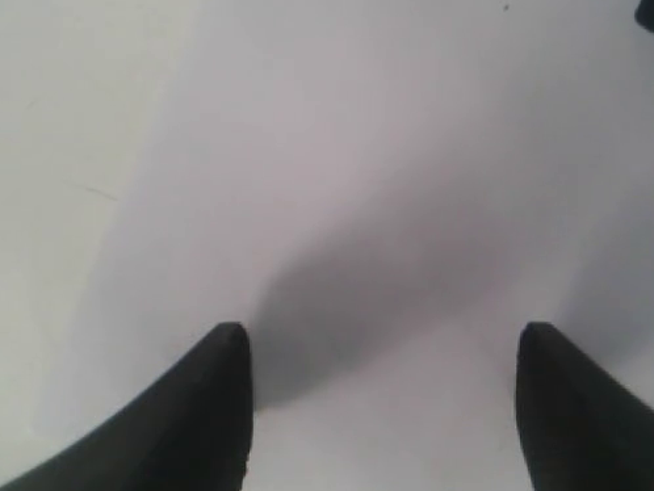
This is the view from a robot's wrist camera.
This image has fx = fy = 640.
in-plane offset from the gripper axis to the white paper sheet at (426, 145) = Right 8 millimeters, then up 38 millimeters.
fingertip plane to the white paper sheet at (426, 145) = 20 millimeters.
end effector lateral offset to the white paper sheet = Right 8 millimeters.
